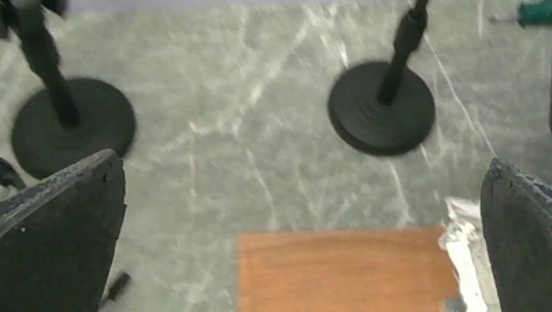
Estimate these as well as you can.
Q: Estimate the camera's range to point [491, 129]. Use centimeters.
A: 60.8 centimeters.
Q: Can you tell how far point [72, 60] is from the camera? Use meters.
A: 0.619 meters.
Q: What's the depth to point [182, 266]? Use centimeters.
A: 53.0 centimeters.
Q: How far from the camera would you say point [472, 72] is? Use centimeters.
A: 64.1 centimeters.
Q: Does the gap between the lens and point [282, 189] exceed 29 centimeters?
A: Yes.
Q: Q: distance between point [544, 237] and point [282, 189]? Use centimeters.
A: 46.5 centimeters.
